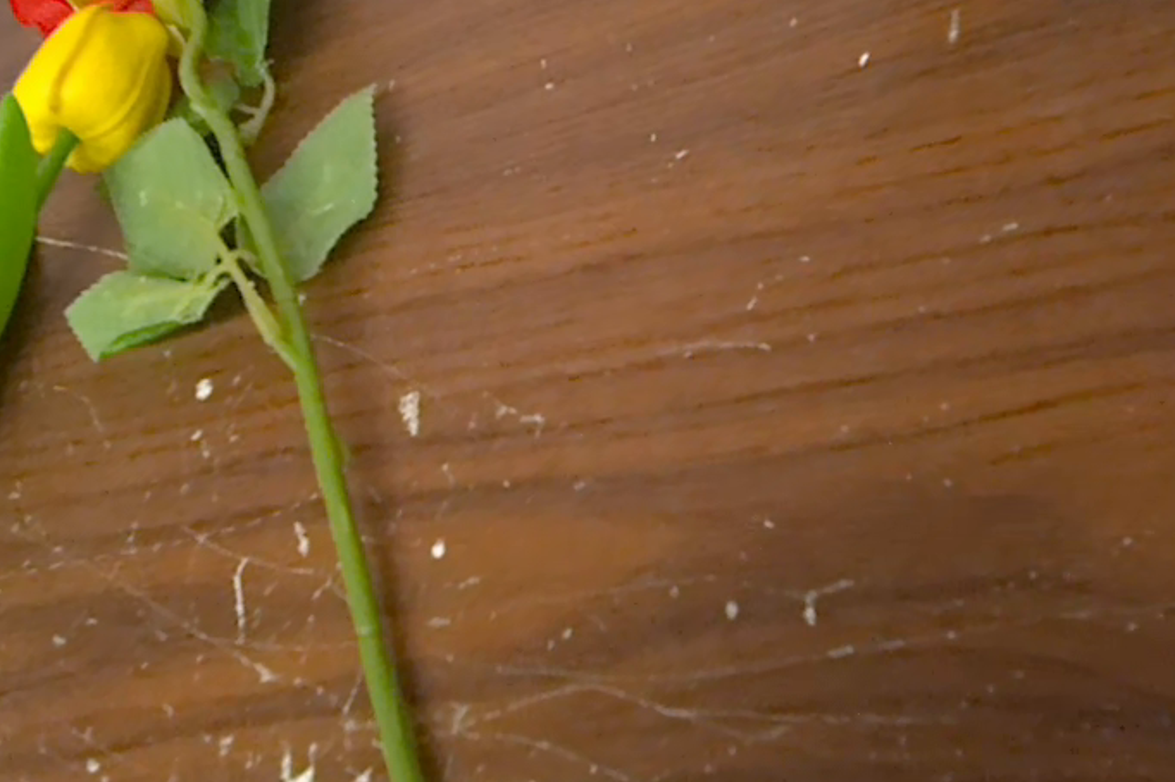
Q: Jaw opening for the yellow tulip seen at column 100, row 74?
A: 4.6 centimeters.
